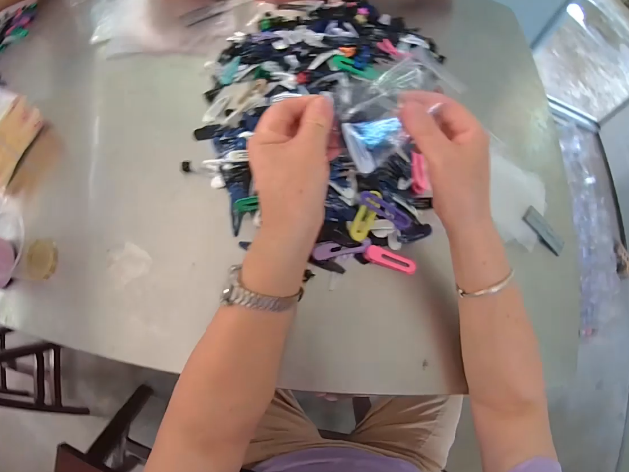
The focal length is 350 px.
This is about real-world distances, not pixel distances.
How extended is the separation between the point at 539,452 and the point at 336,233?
11.43 inches

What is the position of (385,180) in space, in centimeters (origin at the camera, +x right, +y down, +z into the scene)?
(7.6, -6.0, 36.9)

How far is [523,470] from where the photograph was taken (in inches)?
7.53

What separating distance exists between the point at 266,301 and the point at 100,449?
636mm

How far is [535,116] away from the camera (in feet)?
1.418

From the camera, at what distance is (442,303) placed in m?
0.398

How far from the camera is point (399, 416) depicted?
49.4 cm

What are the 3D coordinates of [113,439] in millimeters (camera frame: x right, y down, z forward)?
(-417, 418, 541)

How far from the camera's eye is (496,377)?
10.43 inches

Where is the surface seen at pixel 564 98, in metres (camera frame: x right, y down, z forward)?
(1.648, -0.925, 1.725)

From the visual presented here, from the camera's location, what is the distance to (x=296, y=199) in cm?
24.6

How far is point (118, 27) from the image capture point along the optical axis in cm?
40.2

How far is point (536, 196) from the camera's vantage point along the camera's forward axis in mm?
386

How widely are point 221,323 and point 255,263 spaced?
5.5cm

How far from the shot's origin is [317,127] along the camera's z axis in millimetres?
256
